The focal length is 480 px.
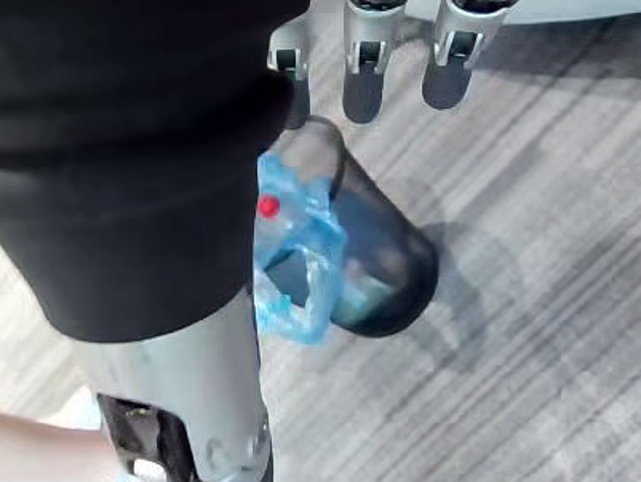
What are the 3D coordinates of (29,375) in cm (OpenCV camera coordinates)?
(-62.7, 28.8, 102.9)

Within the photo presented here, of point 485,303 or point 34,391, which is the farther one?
point 34,391

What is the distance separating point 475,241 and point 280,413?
0.333 m

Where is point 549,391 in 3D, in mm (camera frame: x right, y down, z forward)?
(225, 147, 500)

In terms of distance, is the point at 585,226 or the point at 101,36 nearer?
the point at 101,36

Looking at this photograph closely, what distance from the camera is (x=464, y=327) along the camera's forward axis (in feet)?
1.848

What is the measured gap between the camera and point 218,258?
57 mm

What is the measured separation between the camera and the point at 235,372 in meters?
0.070

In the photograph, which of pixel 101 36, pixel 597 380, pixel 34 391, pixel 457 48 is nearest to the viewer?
pixel 101 36

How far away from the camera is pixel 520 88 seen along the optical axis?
632mm

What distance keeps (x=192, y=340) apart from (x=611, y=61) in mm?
663

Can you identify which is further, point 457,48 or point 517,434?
point 517,434

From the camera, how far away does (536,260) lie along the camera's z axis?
54.6cm

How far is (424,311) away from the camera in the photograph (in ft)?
1.958

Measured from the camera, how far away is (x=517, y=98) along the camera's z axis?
62.9 cm

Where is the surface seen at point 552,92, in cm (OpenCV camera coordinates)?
(28.6, -18.5, 60.2)

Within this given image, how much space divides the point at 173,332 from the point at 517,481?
52.4 centimetres

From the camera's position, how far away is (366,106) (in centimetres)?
19.6

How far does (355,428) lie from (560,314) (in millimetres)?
261

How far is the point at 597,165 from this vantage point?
544mm

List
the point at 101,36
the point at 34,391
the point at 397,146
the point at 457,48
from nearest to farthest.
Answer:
1. the point at 101,36
2. the point at 457,48
3. the point at 397,146
4. the point at 34,391

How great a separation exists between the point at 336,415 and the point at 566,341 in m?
0.272

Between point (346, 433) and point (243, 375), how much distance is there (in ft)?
1.841
